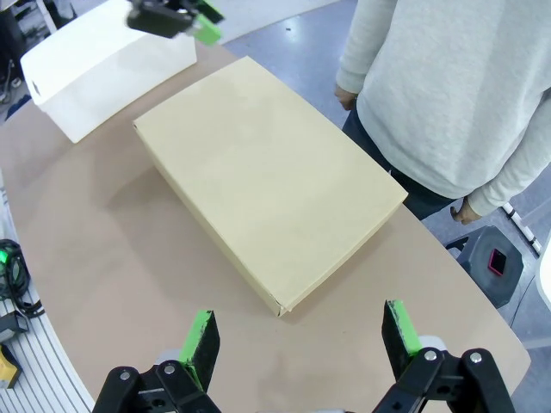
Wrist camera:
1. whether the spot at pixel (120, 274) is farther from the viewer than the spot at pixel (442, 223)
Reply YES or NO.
NO.
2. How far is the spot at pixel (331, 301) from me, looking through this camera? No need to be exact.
Estimated at 0.44 meters.
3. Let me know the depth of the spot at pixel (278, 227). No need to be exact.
That's 0.36 meters.
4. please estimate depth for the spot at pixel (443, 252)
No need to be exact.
The spot at pixel (443, 252) sits about 0.47 meters away.
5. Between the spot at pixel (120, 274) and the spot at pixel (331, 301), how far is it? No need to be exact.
Straight line: 0.33 meters.
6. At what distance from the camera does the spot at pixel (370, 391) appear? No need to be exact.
I'd estimate 0.39 meters.
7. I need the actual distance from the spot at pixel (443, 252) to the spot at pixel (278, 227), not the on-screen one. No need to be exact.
0.30 meters
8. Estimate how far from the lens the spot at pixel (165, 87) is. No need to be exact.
The camera is 0.60 meters from the spot at pixel (165, 87).
